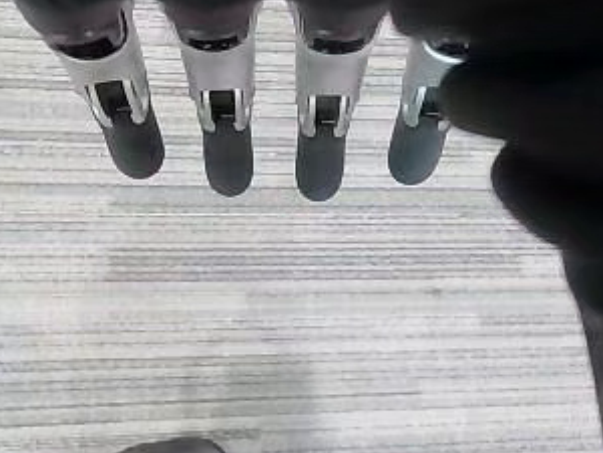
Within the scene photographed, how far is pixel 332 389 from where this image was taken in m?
0.537

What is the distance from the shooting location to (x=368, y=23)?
4.73 inches

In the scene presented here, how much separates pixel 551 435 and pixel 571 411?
0.031 metres

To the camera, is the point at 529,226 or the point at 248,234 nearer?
the point at 529,226

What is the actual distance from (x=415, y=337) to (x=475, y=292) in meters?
0.072

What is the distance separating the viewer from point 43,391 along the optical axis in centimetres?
50.9

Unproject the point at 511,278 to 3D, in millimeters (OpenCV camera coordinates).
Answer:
(200, 51, 583)

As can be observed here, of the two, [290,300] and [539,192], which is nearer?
[539,192]

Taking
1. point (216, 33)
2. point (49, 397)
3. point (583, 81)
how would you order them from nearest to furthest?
1. point (583, 81)
2. point (216, 33)
3. point (49, 397)

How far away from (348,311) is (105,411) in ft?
0.762

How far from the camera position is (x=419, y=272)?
0.568 meters

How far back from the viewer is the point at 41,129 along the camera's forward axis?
0.550m

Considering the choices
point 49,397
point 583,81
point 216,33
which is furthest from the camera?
point 49,397

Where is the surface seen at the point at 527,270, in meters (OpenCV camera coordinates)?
(0.216, 0.044, 0.587)

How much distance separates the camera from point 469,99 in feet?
0.234

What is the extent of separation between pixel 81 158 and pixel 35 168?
0.041m

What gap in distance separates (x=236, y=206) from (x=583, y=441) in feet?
1.319

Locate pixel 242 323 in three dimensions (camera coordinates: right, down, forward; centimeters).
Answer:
(-5.2, 8.5, 53.3)

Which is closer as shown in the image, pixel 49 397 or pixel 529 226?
pixel 529 226

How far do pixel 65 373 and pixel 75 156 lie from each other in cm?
18.8

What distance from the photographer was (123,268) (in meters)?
0.528

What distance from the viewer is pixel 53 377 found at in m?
0.511

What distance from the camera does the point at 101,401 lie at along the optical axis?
510 millimetres
